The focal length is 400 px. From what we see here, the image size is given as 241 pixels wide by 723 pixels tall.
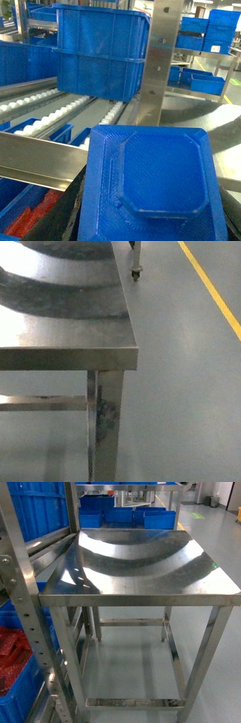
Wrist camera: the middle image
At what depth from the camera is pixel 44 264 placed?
2.608 ft

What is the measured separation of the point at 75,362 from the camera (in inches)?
21.05

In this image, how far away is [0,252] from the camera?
2.771 feet

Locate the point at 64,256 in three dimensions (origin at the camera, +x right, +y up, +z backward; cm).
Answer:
(-12.2, 22.9, -84.1)

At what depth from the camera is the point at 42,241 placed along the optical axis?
92.5 cm

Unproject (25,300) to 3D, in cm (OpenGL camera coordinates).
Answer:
(-16.0, 10.2, -64.5)

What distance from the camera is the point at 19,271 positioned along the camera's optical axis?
0.75 metres

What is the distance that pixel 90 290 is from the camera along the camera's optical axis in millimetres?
688

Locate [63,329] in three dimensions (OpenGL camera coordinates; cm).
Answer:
(-8.3, 4.7, -56.7)

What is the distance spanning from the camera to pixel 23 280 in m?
0.72

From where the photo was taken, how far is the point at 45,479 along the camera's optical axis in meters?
1.31

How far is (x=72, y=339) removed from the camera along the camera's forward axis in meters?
0.54
